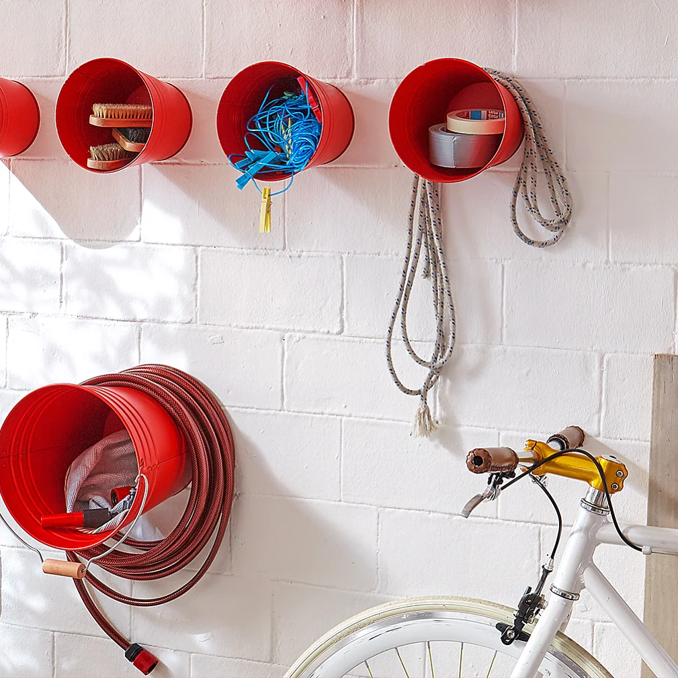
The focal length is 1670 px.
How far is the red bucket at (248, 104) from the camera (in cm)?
279.0
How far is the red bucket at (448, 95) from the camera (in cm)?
272.5
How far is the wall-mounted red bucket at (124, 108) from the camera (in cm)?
287.0
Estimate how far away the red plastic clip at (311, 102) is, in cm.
273.7
